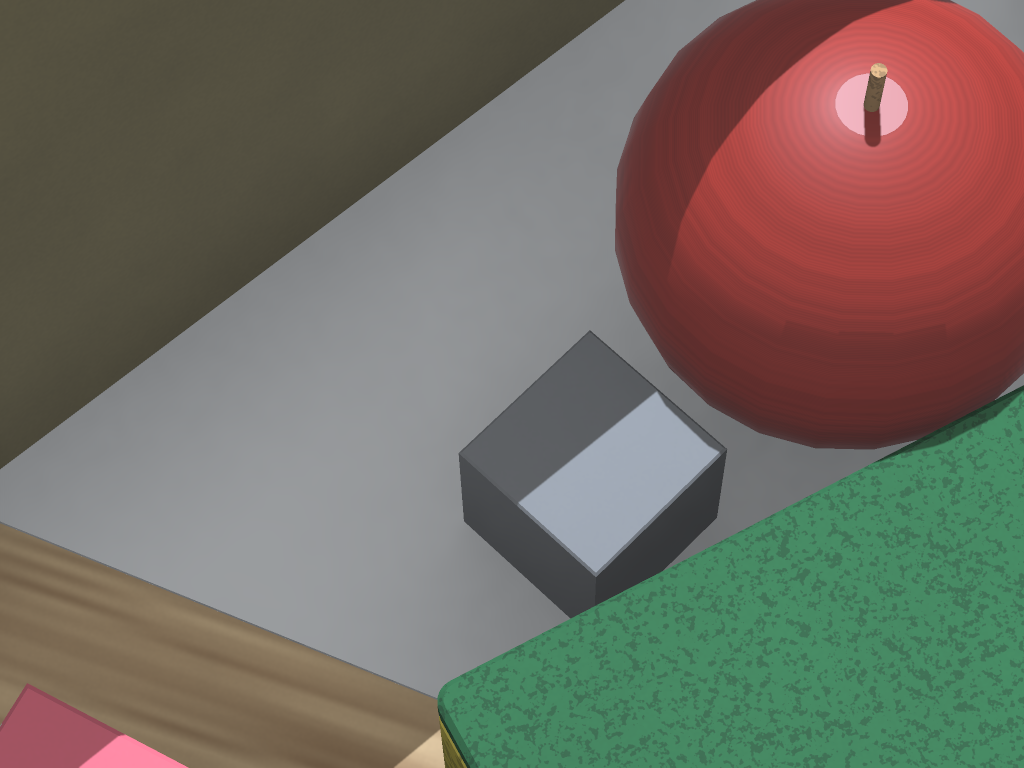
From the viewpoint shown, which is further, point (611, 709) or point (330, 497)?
point (330, 497)

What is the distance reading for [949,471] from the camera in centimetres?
42.7

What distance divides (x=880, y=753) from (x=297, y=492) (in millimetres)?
116

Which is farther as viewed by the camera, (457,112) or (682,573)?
(457,112)

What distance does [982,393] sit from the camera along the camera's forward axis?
0.43m

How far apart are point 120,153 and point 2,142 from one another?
29 mm

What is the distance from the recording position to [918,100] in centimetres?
41.5

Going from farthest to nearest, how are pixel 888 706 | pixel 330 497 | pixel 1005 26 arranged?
pixel 1005 26 → pixel 330 497 → pixel 888 706

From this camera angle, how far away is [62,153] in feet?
1.33

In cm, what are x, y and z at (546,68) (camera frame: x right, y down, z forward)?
(0.6, -5.8, 50.1)

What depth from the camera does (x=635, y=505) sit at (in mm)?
432

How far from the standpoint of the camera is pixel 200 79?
41.9cm

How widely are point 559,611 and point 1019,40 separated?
0.14 m

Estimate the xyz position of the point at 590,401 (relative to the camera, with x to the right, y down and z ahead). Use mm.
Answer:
(13, 3, 439)

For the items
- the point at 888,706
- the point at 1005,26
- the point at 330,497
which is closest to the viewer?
the point at 888,706

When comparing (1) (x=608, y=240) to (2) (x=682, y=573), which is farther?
(1) (x=608, y=240)

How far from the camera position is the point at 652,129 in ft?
1.42

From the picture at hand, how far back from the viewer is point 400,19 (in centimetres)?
45.1

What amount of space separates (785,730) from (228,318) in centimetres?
13.3

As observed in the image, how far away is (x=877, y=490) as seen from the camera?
1.396ft

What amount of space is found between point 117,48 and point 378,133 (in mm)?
87

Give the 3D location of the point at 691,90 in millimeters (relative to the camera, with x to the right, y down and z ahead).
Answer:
(28, -46, 428)

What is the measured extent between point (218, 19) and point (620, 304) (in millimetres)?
104
